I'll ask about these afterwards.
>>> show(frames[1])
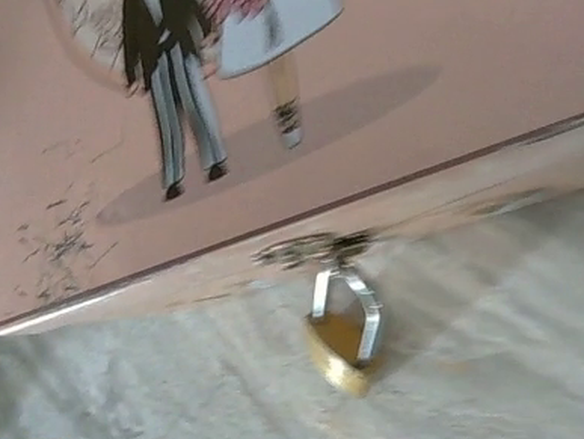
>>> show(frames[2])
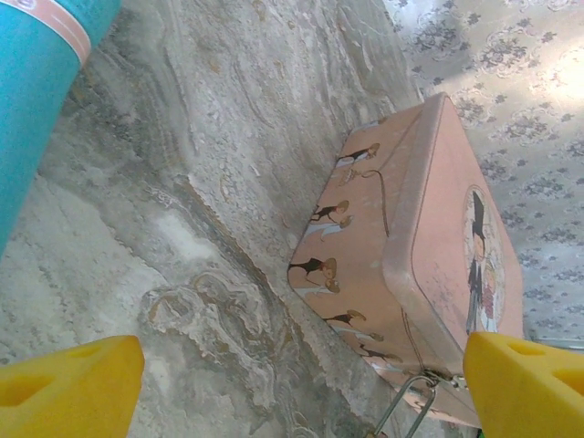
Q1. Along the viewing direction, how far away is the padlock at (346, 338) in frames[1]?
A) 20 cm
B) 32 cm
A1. A) 20 cm

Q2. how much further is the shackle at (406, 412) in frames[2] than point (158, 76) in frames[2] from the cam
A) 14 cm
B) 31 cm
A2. A) 14 cm

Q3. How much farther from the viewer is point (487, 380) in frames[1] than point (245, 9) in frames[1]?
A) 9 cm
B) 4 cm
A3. B) 4 cm

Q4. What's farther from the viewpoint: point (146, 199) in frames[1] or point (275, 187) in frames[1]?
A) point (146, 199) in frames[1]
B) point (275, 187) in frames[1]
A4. A) point (146, 199) in frames[1]

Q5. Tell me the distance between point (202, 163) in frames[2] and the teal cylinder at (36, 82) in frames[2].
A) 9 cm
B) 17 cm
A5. A) 9 cm

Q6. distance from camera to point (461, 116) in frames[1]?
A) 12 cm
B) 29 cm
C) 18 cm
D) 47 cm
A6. A) 12 cm

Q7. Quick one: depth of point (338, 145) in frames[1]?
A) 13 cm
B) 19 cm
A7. A) 13 cm

